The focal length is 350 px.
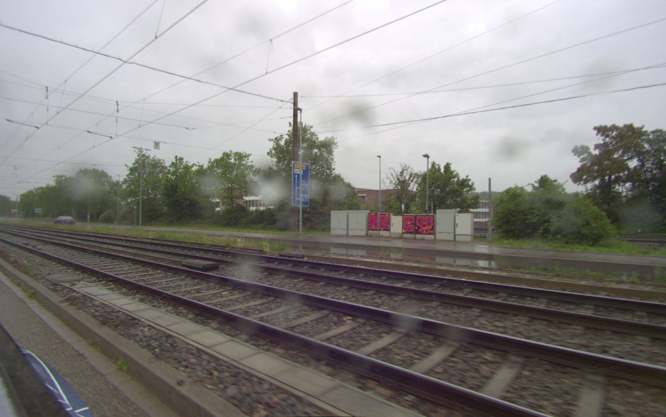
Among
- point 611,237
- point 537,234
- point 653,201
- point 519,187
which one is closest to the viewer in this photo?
point 611,237

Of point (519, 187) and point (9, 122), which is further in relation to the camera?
point (519, 187)

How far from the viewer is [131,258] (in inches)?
431

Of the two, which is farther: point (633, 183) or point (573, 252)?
point (633, 183)

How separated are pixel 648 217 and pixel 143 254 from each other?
36.1m

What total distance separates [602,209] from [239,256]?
1612 cm

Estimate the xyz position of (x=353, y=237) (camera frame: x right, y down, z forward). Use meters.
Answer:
(1.63, 1.85, 22.15)

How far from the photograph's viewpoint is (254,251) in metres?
13.4

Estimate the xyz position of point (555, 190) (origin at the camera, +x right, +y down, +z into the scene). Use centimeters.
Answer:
(1116, -81, 1693)

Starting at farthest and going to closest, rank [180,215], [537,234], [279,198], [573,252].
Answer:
[180,215] → [279,198] → [537,234] → [573,252]

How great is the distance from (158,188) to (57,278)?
2347 inches

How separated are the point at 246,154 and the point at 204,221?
14070 mm

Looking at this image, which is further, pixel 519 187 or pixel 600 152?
pixel 600 152

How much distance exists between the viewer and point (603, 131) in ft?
95.3

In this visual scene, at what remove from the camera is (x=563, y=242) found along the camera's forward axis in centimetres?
1589

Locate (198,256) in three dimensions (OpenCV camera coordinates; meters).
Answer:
(-4.32, 1.60, 11.55)

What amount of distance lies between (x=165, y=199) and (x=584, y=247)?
2282 inches

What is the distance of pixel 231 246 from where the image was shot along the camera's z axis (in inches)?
581

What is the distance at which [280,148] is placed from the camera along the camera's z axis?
4377 cm

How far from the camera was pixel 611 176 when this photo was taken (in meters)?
29.5

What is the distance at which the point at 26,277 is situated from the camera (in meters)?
7.56

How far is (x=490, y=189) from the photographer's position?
56.5 ft

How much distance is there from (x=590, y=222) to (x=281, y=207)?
3647 centimetres
